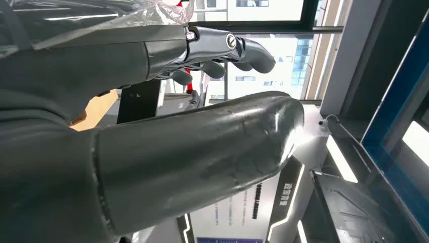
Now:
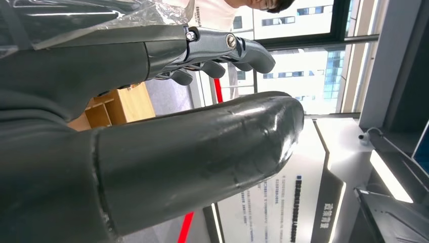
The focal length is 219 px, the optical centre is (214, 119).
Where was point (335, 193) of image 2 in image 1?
[294, 174]
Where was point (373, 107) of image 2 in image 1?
[333, 95]
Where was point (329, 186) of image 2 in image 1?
[289, 167]
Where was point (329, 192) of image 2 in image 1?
[289, 173]
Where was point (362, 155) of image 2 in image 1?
[320, 139]
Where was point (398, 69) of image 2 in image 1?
[357, 61]
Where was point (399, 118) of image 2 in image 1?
[354, 107]
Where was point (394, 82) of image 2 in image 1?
[352, 73]
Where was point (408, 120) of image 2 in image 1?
[361, 109]
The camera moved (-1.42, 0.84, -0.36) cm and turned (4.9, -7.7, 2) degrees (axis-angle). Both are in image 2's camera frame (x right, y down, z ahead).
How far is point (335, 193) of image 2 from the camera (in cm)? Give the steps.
Same point in image 1: (294, 174)
Lens distortion: small
Without the rotation = (294, 174) rotated by (-4.9, 7.7, -2) degrees = (334, 195)
Shift in y = 195 - 193 = 2 px, too small to triangulate
Depth ≈ 194.7 cm
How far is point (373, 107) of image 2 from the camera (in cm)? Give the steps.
Same point in image 1: (333, 95)
Lens distortion: small
Without the rotation = (333, 95) rotated by (-4.9, 7.7, -2) degrees = (373, 108)
Shift in y = 108 - 107 = 1 px, too small to triangulate
Depth ≈ 185.1 cm
